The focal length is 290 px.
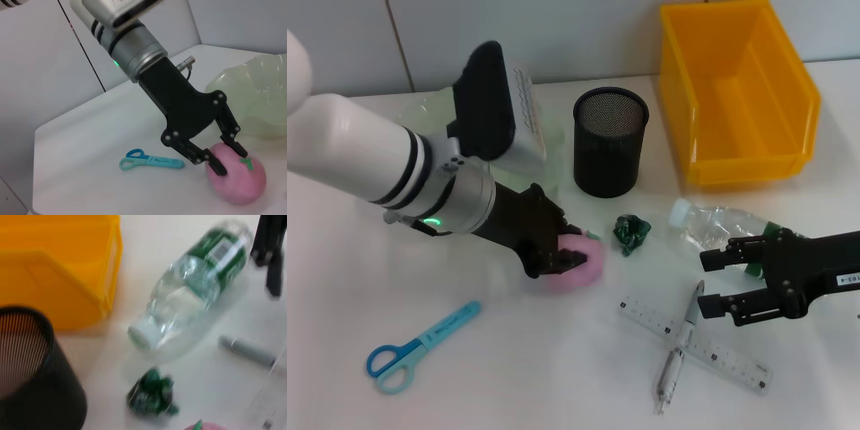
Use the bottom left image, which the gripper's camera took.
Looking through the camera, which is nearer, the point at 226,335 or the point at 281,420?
the point at 281,420

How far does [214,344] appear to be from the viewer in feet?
0.989

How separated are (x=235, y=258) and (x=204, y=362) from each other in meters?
0.118

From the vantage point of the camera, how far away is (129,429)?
0.256 metres

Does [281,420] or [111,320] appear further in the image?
[111,320]

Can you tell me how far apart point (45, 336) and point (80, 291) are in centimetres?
5.9

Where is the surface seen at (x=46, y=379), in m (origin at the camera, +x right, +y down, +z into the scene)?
(-0.065, 0.039, 0.194)

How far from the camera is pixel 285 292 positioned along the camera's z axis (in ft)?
1.095

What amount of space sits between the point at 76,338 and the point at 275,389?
0.687 ft

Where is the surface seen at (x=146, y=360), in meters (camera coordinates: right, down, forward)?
(0.003, 0.040, 0.298)

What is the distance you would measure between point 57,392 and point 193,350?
146mm

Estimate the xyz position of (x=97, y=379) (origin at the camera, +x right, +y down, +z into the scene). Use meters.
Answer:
(-0.047, 0.058, 0.291)

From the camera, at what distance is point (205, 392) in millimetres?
270

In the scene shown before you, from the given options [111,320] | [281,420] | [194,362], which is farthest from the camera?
[111,320]

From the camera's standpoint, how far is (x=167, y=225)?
43.6 cm

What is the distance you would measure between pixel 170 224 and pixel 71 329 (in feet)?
0.743

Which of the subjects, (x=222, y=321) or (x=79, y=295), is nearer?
(x=79, y=295)

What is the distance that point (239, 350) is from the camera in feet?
0.946

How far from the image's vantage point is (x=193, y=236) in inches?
16.29

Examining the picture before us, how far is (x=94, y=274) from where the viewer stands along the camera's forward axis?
15.11 inches

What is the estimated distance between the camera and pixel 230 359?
11.35 inches

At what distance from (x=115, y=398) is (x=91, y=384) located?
30 millimetres

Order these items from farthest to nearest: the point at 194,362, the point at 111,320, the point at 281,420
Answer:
1. the point at 111,320
2. the point at 194,362
3. the point at 281,420
